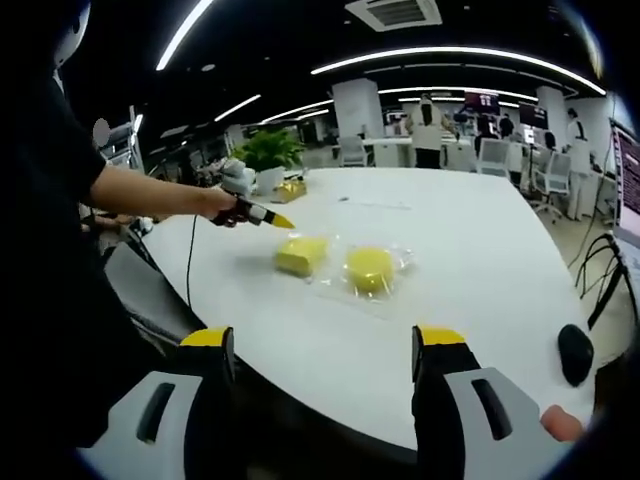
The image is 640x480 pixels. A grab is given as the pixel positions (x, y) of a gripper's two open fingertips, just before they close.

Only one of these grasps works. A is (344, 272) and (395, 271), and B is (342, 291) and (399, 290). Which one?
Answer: A

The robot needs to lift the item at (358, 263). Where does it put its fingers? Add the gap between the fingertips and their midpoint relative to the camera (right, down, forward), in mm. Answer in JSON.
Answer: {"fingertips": [[344, 274], [395, 270]], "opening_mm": 90, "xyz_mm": [82, 61, 353]}

